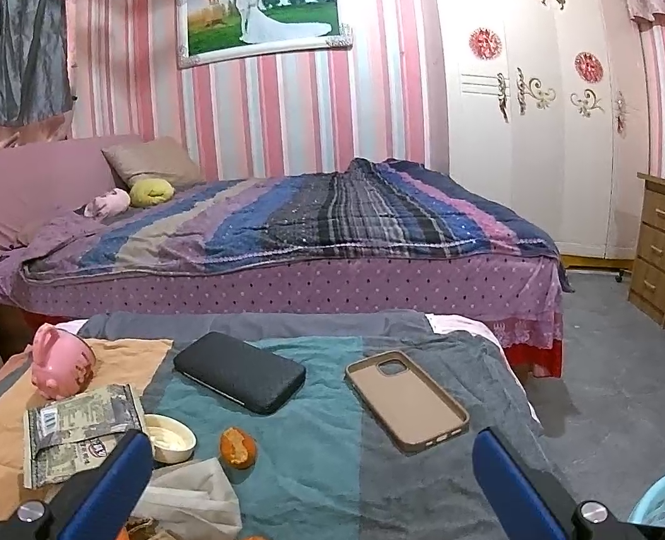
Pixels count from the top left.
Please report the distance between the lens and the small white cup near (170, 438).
12.2 in
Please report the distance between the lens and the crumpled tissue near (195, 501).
8.8 in
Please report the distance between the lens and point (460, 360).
16.7 in
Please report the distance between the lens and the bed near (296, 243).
40.0 in
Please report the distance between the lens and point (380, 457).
11.9 in
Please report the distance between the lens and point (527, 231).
39.3 in
